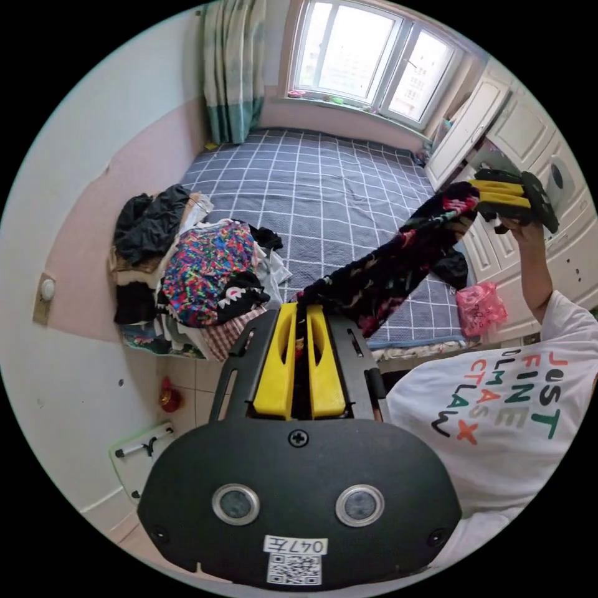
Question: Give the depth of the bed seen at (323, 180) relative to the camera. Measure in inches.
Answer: It's 42.7 in away.

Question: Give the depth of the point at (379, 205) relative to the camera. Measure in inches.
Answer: It's 43.3 in away.

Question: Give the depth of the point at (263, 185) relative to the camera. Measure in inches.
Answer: It's 39.5 in away.

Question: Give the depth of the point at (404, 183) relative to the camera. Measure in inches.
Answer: It's 49.1 in away.

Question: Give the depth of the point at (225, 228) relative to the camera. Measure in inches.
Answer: It's 26.3 in away.

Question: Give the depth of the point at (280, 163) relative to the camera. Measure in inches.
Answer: It's 43.0 in away.

